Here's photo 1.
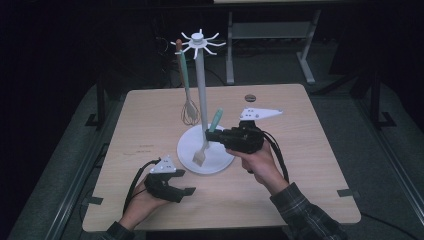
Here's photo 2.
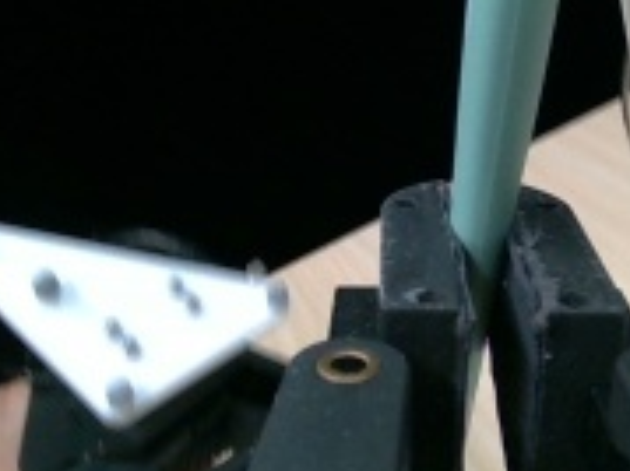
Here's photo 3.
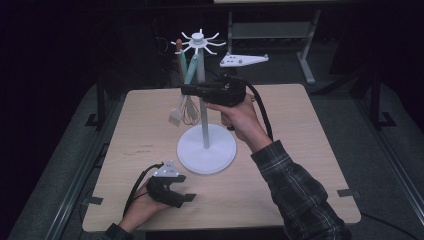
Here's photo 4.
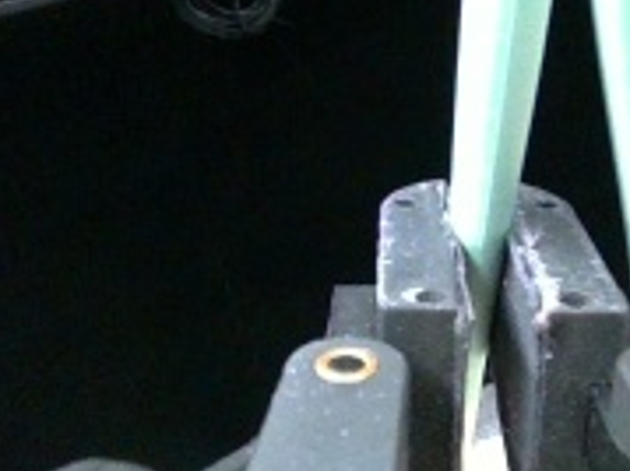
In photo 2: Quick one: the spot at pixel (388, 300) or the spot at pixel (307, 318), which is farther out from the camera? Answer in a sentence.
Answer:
The spot at pixel (307, 318) is more distant.
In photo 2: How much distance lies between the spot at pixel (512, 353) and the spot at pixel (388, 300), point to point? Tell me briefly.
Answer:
approx 1.7 cm
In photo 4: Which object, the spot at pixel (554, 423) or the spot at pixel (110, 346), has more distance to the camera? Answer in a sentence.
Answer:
It would be the spot at pixel (110, 346).
